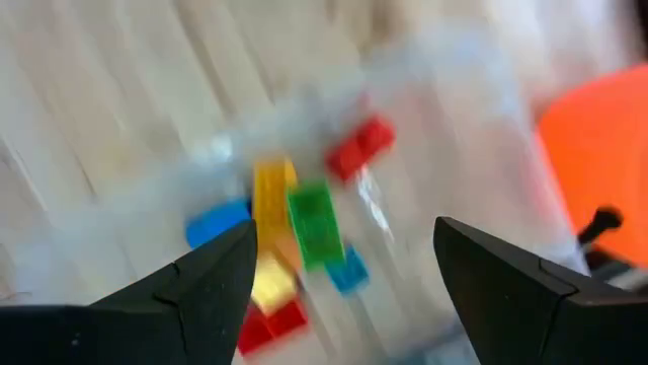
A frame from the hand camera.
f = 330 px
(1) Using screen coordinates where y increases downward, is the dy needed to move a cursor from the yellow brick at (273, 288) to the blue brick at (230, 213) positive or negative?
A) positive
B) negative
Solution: B
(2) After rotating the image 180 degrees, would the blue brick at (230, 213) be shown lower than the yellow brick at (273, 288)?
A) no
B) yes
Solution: B
